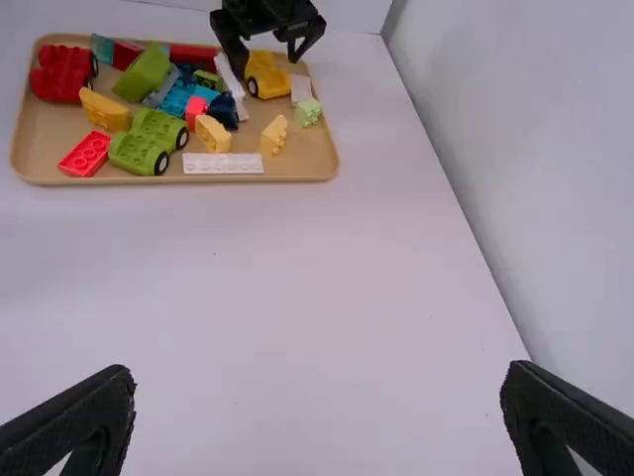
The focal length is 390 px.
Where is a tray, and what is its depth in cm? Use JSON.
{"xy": [50, 129], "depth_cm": 45.1}
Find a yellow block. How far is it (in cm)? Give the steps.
Pixel: (106, 113)
Endpoints: (97, 124), (109, 99)
Size in the image = sqrt((109 - 97)^2 + (124 - 99)^2) = 28 px
True size ≈ 3.4 cm
Distance from the camera = focal length * true size / size in the image = 390 * 3.4 / 28 = 47.4 cm
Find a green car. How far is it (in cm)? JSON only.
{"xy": [142, 149], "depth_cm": 43.7}
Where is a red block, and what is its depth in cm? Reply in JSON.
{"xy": [89, 154], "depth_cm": 43.2}
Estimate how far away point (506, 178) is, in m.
0.513
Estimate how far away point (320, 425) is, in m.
0.355
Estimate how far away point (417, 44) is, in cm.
69.3
